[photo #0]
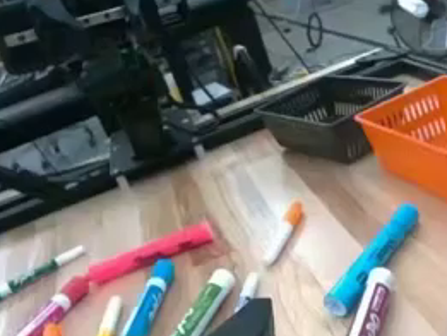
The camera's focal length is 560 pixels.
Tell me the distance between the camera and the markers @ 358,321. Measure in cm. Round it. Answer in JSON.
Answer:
{"estimate_cm": 32}
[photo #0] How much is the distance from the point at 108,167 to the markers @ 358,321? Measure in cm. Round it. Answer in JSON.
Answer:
{"estimate_cm": 51}
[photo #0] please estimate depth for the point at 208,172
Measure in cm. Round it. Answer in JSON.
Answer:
{"estimate_cm": 68}
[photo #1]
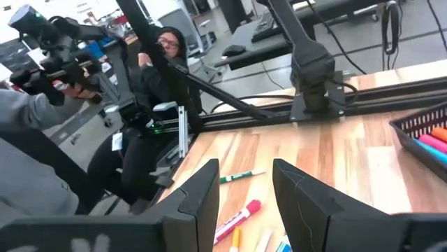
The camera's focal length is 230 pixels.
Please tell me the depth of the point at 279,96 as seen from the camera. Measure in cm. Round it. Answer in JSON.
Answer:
{"estimate_cm": 68}
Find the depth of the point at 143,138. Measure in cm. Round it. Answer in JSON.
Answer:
{"estimate_cm": 84}
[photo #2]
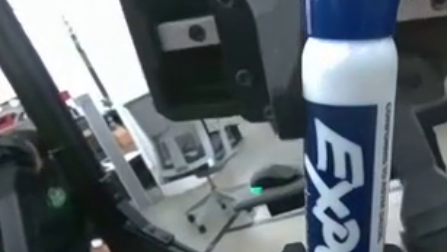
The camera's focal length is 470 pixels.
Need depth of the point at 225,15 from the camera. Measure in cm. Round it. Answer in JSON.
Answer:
{"estimate_cm": 15}
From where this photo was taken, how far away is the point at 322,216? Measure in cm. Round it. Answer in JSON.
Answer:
{"estimate_cm": 8}
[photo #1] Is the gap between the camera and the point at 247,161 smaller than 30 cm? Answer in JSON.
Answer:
{"estimate": false}
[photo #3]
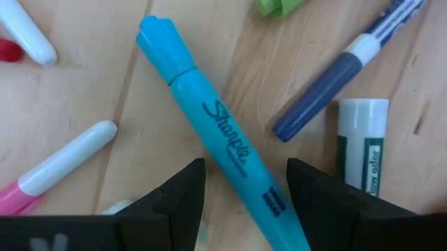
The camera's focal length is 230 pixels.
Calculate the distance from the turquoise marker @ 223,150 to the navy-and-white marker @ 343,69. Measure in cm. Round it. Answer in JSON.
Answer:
{"estimate_cm": 6}
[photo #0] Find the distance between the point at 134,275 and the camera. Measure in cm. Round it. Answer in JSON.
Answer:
{"estimate_cm": 51}
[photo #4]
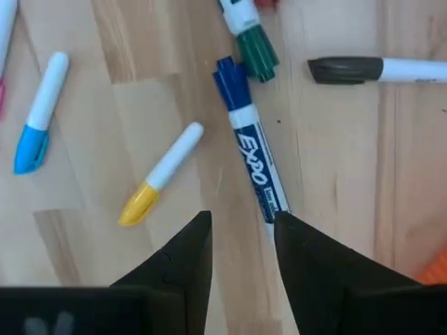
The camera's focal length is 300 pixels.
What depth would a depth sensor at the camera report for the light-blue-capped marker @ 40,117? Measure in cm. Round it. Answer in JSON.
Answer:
{"estimate_cm": 19}
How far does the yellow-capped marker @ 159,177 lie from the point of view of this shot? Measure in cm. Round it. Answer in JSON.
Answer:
{"estimate_cm": 19}
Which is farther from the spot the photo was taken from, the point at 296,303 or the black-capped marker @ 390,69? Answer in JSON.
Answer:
{"estimate": "black-capped marker @ 390,69"}
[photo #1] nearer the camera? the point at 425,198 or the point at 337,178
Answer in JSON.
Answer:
{"estimate": "point at 425,198"}
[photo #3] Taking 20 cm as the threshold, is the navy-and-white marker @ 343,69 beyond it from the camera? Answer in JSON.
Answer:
{"estimate": false}
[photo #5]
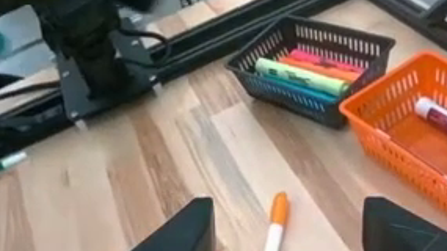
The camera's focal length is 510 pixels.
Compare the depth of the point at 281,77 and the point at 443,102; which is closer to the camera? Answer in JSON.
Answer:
{"estimate": "point at 443,102"}
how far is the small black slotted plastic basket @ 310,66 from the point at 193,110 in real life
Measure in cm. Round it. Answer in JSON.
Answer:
{"estimate_cm": 15}
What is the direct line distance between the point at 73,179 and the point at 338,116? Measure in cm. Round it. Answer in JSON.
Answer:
{"estimate_cm": 30}
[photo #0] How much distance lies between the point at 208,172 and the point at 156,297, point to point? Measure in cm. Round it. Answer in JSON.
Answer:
{"estimate_cm": 26}
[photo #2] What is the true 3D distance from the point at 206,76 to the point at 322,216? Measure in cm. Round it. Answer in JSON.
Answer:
{"estimate_cm": 10}
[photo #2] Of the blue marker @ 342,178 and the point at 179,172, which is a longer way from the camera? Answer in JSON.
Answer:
{"estimate": "point at 179,172"}
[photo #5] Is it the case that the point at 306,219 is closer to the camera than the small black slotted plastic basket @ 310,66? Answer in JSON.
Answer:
{"estimate": true}
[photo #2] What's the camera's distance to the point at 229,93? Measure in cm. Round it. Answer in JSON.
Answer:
{"estimate_cm": 18}
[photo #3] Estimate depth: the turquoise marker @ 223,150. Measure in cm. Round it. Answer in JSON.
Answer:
{"estimate_cm": 9}
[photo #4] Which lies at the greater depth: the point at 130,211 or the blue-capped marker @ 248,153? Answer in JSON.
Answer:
{"estimate": "point at 130,211"}
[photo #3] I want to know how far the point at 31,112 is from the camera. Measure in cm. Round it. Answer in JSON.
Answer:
{"estimate_cm": 11}
